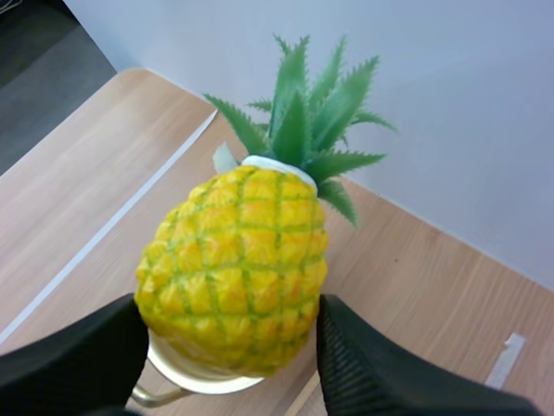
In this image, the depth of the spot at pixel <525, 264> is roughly 346 millimeters.
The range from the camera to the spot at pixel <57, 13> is 2173 millimeters.
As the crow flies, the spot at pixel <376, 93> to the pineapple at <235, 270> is 251 millimeters.
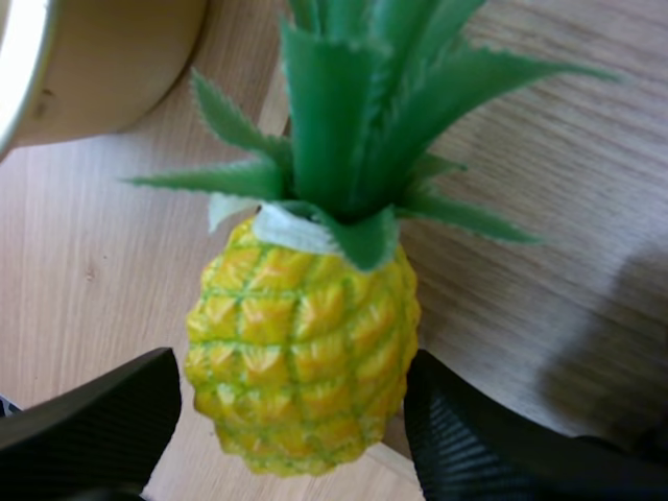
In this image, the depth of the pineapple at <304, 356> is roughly 75 millimeters.
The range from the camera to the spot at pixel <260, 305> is 76 millimeters.
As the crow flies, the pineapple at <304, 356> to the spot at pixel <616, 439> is 105 millimeters.
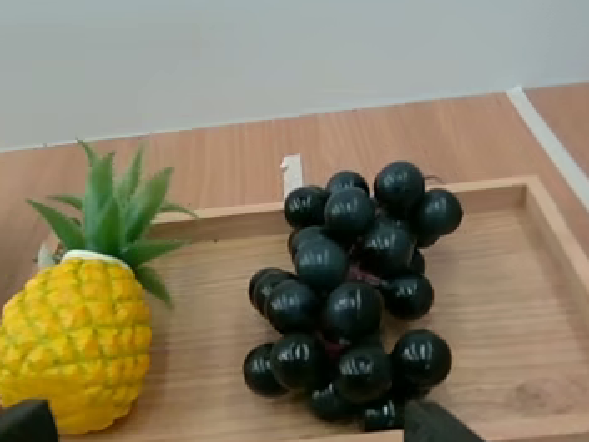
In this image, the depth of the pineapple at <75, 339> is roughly 225 millimeters.
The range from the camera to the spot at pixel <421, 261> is 290 millimeters.
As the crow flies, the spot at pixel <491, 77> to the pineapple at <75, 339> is 359 millimeters.
